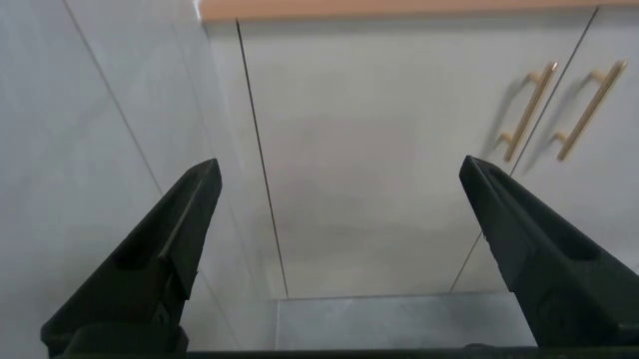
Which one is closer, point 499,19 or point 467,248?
point 499,19

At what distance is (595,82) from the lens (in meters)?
0.384

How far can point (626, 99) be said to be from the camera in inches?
15.98

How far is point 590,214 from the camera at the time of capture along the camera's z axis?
1.925 feet

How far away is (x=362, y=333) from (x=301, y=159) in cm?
53.2

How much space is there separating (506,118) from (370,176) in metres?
0.202

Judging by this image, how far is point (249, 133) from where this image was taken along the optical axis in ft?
1.482

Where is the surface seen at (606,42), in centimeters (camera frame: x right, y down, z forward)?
(31.2, -15.5, 34.9)

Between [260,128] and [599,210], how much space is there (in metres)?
0.615

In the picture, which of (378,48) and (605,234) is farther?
(605,234)

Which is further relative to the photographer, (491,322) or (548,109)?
(491,322)

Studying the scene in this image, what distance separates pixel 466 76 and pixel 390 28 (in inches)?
4.57

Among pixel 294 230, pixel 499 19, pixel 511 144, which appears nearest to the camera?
pixel 499 19

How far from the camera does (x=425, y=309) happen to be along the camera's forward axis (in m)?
0.835

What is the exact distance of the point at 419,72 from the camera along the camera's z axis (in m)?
0.375

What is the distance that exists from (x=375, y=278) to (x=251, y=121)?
0.507 metres

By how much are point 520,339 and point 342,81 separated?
0.803 metres

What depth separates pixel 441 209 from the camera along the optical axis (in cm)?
58.3

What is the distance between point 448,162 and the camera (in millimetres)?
493

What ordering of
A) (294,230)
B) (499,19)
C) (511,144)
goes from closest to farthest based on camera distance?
(499,19)
(511,144)
(294,230)

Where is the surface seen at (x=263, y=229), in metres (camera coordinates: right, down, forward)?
(-0.107, 0.086, 0.617)

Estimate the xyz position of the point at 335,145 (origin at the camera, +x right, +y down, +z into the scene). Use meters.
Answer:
(0.023, -0.055, 0.460)

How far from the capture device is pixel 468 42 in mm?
347
